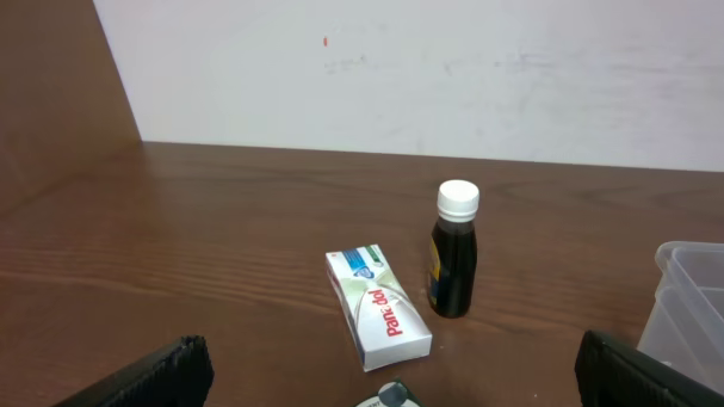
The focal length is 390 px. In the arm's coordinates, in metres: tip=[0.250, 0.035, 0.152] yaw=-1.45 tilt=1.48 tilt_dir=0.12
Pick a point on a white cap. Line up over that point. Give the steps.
White cap: at (458, 199)
Where the gripper would land: below the image
Gap right in the image ≈ 0.053 m
Gap up in the image ≈ 0.174 m
Image right, in the arm's axes = (cos(yaw), sin(yaw)) = (cos(-1.45), sin(-1.45)) = (0.121, -0.993)
Image up, in the arm's axes = (-sin(yaw), cos(yaw)) = (0.993, 0.121)
Move = gap right × image right + gap up × image up = 0.053 × (0.121, -0.993) + 0.174 × (0.993, 0.121) = (0.179, -0.032) m
Target = tip + move = (0.250, 0.035) + (0.179, -0.032) = (0.429, 0.003) m
Distance to move = √(0.179² + (-0.032)²) = 0.182 m
Lined up before moving (within 0.02 m)? 0.182 ≥ 0.02, so no
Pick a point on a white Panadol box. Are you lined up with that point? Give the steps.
White Panadol box: at (376, 303)
Where the gripper would land: below the image
Gap right in the image ≈ -0.004 m
Gap up in the image ≈ 0.154 m
Image right, in the arm's axes = (cos(yaw), sin(yaw)) = (cos(-1.45), sin(-1.45)) = (0.121, -0.993)
Image up, in the arm's axes = (-sin(yaw), cos(yaw)) = (0.993, 0.121)
Move = gap right × image right + gap up × image up = -0.004 × (0.121, -0.993) + 0.154 × (0.993, 0.121) = (0.152, 0.023) m
Target = tip + move = (0.250, 0.035) + (0.152, 0.023) = (0.402, 0.058) m
Distance to move = √(0.152² + 0.023²) = 0.154 m
Lined up (within 0.02 m)? 0.154 ≥ 0.02, so no
